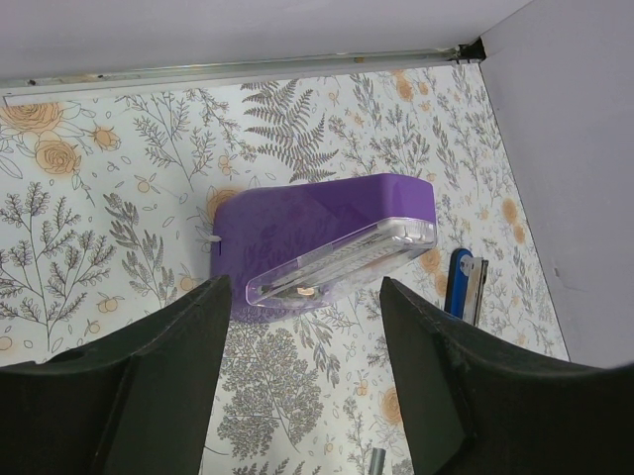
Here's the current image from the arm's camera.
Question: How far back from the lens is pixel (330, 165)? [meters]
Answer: approx. 0.429 meters

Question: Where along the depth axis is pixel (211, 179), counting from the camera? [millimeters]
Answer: approx. 356 millimeters

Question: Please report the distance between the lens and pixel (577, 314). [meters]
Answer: approx. 0.637 meters

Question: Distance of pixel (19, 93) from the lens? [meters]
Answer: approx. 0.294 meters

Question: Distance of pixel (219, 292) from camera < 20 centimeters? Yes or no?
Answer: yes

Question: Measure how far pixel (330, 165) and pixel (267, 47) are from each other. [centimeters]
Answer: approx. 14.0 centimeters

